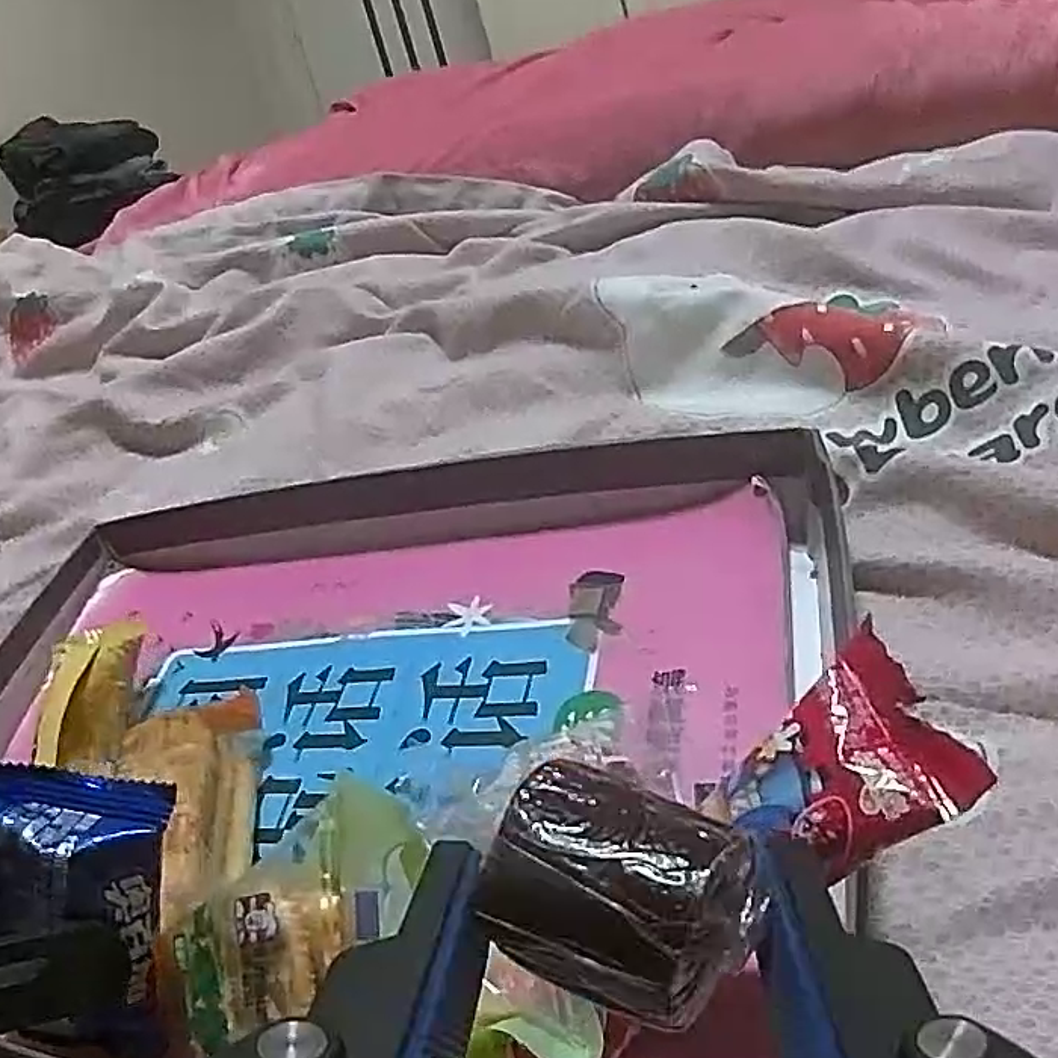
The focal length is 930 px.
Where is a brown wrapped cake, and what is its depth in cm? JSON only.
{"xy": [612, 901], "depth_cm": 11.2}
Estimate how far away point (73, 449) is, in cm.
46.3
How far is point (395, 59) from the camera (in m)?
2.792
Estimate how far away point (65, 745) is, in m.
0.253
